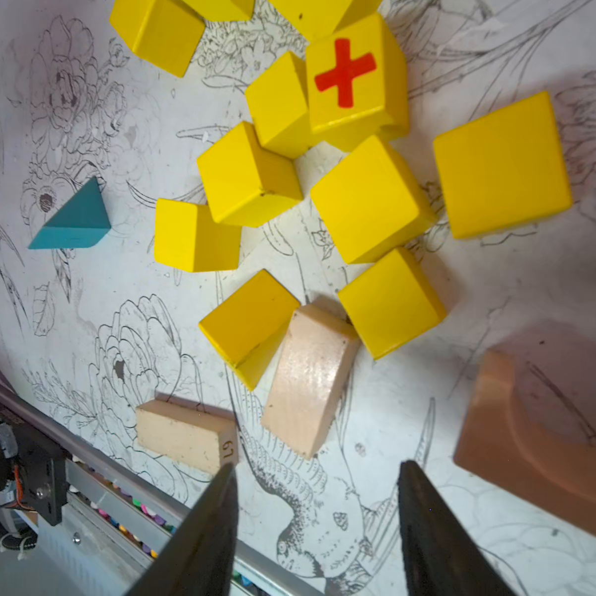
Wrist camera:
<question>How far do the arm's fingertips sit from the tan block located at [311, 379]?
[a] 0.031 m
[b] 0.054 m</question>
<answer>b</answer>
